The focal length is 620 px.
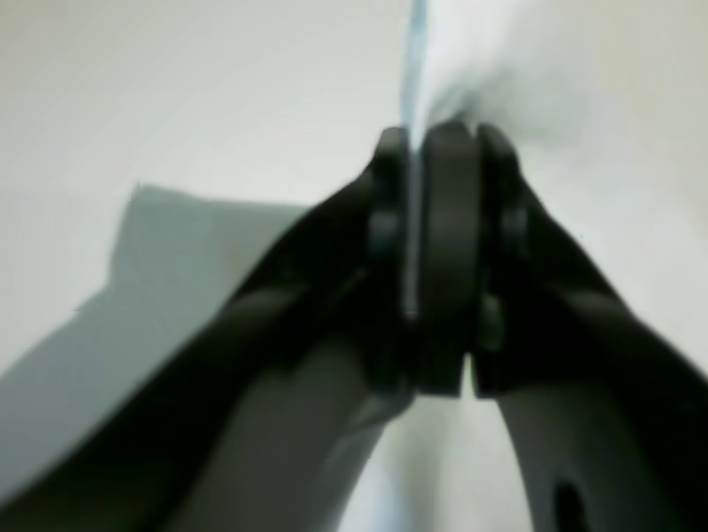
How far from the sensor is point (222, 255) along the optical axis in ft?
0.760

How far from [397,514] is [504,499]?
0.144ft

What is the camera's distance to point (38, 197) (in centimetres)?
21.7

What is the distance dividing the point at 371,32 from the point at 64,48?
12.1 centimetres

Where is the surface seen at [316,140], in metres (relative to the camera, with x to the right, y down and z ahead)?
(-0.014, -0.051, 0.254)

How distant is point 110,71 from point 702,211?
291 millimetres

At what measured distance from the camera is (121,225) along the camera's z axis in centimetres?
22.4

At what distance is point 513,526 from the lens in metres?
0.241

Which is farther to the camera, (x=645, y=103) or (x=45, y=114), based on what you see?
(x=645, y=103)

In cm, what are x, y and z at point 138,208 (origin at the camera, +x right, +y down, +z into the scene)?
(-7.3, -2.0, 22.7)

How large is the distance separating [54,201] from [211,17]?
94 mm

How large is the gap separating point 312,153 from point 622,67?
0.635ft

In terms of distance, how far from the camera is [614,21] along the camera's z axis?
332 millimetres

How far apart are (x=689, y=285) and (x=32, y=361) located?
0.278m

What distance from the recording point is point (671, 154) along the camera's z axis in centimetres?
31.9

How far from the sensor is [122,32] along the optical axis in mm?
240

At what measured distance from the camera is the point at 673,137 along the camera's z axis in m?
0.324

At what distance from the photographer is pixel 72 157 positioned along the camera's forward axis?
0.734 ft

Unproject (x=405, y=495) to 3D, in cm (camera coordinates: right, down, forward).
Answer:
(2.0, 8.3, 23.2)
